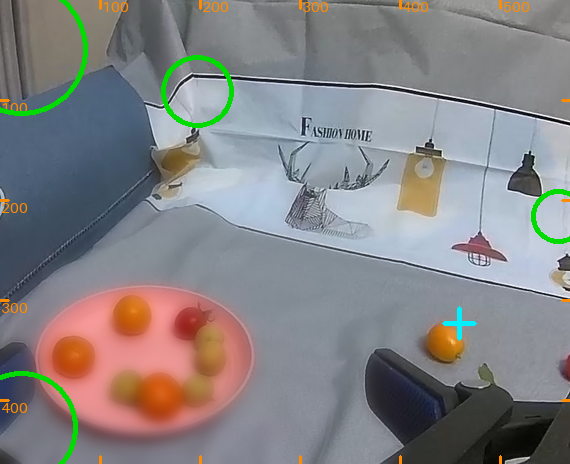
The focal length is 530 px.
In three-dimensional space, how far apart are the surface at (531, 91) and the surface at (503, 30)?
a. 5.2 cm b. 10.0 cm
b
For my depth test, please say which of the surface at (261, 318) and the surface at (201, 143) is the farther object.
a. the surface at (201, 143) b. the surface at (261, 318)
a
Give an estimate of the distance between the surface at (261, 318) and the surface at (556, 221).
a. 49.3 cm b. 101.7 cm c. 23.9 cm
a
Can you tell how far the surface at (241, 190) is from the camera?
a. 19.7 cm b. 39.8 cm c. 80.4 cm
c
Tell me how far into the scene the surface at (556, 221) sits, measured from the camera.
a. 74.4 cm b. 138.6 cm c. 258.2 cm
a
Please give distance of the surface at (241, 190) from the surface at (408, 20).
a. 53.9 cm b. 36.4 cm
b
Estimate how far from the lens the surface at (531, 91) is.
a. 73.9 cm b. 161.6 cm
a
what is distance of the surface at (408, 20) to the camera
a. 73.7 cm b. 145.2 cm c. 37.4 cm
a
